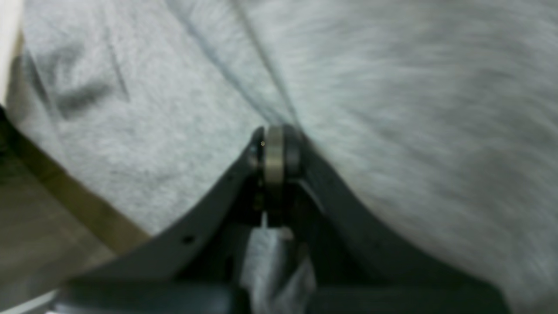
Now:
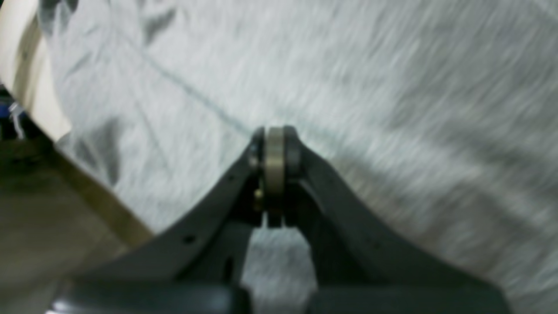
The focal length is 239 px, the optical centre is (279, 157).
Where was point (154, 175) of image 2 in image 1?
[106, 138]
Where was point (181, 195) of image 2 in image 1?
[143, 160]
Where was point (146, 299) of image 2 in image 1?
on the gripper
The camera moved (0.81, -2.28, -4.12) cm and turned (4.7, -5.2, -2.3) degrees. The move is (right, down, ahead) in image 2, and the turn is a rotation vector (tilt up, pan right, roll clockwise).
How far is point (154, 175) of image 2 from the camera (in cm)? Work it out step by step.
Same point in image 1: (106, 138)
Lens distortion: small
With the camera's turn undone = (106, 138) rotated by (-4.7, 5.2, 2.3) degrees = (138, 152)
Parallax in y = 152 - 175 = -23 px
Pixels from centre = 152 - 157 = -5 px
Depth = (focal length * move down - pixels from centre * move ahead) / parallax = (239 * (-2.28) - (-5) * (-4.12)) / (-23) = (-544.92 - 20.6) / (-23) = -565.52 / (-23) = 24.6 cm
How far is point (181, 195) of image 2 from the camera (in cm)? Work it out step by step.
Same point in image 1: (143, 160)
Lens distortion: small
With the camera's turn undone = (143, 160) rotated by (-4.7, 5.2, 2.3) degrees = (170, 174)
Parallax in y = 174 - 195 = -21 px
Pixels from centre = 174 - 157 = 17 px
Depth = (focal length * move down - pixels from centre * move ahead) / parallax = (239 * (-2.28) - 17 * (-4.12)) / (-21) = (-544.92 - (-70.04)) / (-21) = -474.88 / (-21) = 22.6 cm
